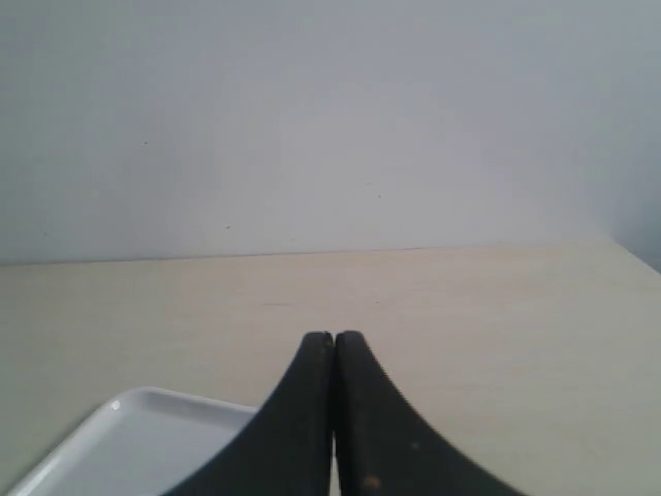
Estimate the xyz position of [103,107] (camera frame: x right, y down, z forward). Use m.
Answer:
(-0.273, -0.146, 0.624)

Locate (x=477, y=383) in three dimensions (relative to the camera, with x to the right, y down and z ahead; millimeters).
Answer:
(133, 139, 456)

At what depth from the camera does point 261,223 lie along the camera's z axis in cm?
70.3

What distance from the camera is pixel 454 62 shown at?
2.025ft

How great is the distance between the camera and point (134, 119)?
2.070 feet

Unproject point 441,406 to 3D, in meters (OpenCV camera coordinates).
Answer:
(0.095, 0.150, 0.430)

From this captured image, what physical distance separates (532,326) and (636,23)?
1.253 ft

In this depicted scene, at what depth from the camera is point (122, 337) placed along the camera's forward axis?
53.8 centimetres

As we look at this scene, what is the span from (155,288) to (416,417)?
604 millimetres

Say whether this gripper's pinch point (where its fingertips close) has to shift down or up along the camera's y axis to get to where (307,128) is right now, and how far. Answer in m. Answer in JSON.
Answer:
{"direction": "up", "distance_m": 0.160}

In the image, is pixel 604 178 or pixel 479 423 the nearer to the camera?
pixel 479 423

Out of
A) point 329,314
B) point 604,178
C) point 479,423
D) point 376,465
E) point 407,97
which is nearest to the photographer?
point 376,465

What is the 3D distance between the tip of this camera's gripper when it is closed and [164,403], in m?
0.362

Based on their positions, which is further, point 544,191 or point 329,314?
point 544,191

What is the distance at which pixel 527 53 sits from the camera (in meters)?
0.617

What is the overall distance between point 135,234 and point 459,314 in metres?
0.440

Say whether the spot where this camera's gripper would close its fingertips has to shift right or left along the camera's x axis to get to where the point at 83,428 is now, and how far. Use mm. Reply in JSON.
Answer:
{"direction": "left", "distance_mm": 194}

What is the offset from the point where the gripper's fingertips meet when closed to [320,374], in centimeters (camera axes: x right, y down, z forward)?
(-0.3, -0.6, -2.5)

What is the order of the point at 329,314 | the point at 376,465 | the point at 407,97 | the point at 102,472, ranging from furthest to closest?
the point at 407,97, the point at 329,314, the point at 102,472, the point at 376,465

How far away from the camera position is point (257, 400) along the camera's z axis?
0.441m

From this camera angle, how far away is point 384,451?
0.232 feet

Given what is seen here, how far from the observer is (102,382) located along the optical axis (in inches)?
18.51

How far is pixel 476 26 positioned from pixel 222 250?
0.436 meters

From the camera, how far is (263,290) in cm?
62.5

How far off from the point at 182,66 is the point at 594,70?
499 millimetres

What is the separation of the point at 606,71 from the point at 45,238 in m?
0.756

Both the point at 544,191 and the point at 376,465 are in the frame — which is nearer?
the point at 376,465
